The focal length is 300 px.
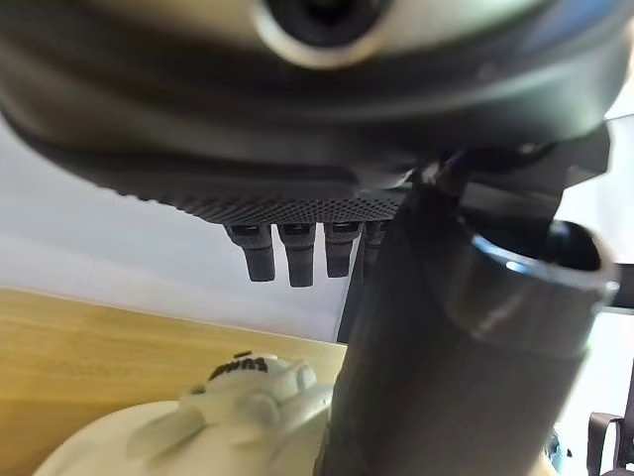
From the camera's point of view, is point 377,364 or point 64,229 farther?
point 64,229

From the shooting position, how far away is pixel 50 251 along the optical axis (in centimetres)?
15.0

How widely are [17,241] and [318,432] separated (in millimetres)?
166

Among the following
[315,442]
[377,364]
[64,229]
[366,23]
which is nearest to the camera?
[366,23]

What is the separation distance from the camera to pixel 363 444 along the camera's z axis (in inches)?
2.95

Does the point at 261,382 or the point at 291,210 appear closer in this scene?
the point at 291,210

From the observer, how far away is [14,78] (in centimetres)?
4.5

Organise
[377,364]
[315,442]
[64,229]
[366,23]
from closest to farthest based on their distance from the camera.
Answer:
[366,23] < [377,364] < [315,442] < [64,229]

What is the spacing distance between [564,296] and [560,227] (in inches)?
0.63

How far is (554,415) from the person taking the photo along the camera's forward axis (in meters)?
0.062

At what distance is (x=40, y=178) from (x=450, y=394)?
0.203 m

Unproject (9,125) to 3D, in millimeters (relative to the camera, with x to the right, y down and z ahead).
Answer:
(-56, -22, 51)

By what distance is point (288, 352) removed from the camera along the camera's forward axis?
0.775 ft

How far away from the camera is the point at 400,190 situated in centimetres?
7.0

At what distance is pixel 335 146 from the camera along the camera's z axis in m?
0.054

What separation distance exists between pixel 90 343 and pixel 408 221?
0.542 ft

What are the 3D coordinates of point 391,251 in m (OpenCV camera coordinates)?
(0.013, 0.000, 0.065)

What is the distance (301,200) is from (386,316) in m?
0.035

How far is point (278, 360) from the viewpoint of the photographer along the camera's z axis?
134mm

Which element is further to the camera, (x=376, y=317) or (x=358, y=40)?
(x=376, y=317)

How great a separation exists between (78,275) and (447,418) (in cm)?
18.5

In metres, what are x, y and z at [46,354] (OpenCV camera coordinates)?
(-0.128, 0.047, 0.133)

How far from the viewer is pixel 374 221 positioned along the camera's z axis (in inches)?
3.71
